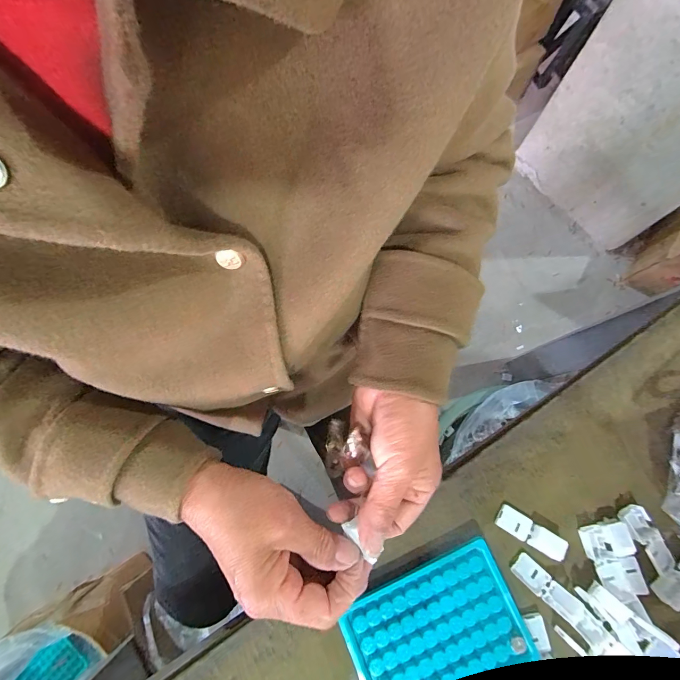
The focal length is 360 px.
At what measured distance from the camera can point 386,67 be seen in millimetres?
151

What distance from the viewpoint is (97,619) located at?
0.670m

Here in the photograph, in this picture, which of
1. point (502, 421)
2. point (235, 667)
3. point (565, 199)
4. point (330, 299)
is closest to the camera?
point (330, 299)

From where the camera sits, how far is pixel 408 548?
302mm

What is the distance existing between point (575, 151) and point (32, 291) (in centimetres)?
124.6

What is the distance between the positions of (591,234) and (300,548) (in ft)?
4.069

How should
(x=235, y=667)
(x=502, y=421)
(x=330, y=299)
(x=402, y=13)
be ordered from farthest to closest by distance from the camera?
(x=502, y=421) > (x=235, y=667) > (x=330, y=299) > (x=402, y=13)

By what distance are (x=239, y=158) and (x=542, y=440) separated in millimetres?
324

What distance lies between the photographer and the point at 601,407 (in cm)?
33.1

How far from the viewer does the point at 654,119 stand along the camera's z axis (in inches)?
31.31

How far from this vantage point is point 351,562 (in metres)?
0.233

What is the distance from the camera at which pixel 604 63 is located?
0.822m

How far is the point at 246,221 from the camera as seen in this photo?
0.193 meters

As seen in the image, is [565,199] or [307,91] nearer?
[307,91]

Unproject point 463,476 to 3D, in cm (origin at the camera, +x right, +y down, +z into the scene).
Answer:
(10.9, 12.1, 31.7)

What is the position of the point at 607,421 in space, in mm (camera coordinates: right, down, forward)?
(245, 75, 328)

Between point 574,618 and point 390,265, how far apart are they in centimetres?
30.9

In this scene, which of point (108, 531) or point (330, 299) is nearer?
point (330, 299)

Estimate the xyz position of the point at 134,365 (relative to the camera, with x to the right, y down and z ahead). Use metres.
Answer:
(-0.126, 0.016, 0.220)

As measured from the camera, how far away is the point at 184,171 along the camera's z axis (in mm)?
165

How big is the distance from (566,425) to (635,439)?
63mm

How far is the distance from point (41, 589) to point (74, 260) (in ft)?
3.759

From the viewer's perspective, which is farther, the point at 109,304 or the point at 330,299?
the point at 330,299
